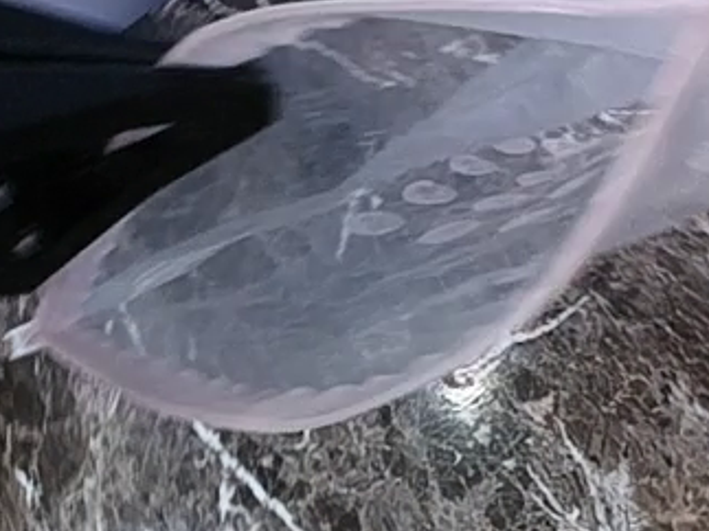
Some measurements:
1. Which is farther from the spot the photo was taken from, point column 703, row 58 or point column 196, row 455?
point column 196, row 455
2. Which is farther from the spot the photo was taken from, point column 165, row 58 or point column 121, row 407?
point column 121, row 407
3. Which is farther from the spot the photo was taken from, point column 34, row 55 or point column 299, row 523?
point column 299, row 523
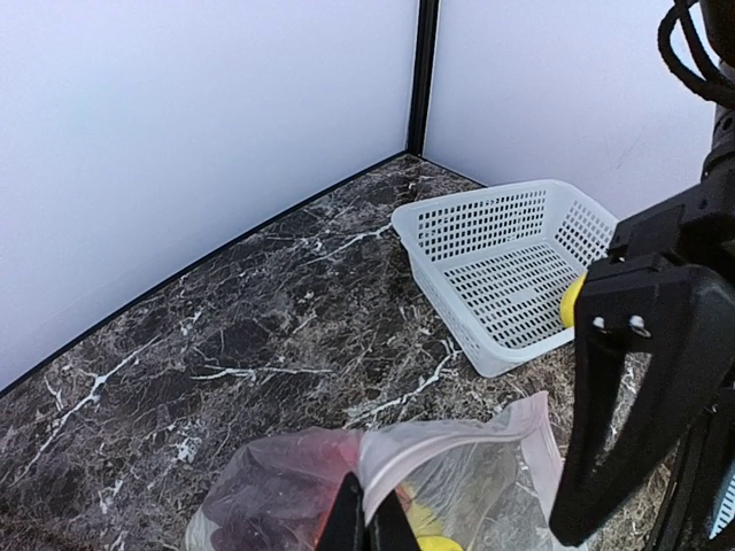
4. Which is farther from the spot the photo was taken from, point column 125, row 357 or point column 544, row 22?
point column 544, row 22
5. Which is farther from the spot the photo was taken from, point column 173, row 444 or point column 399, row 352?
point column 399, row 352
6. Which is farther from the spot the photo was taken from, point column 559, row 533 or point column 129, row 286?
point column 129, row 286
